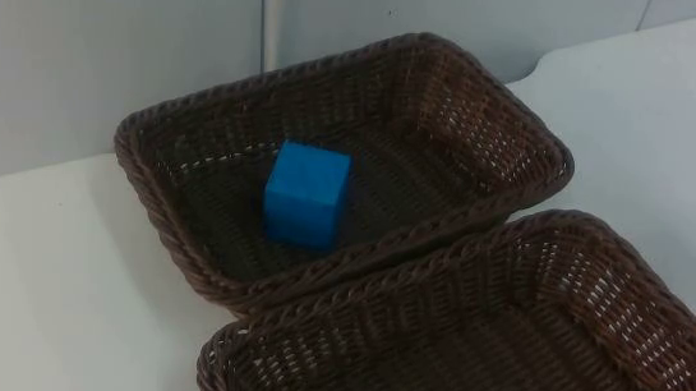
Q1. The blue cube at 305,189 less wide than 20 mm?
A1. No

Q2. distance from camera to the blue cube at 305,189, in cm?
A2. Estimated at 52.7 cm.

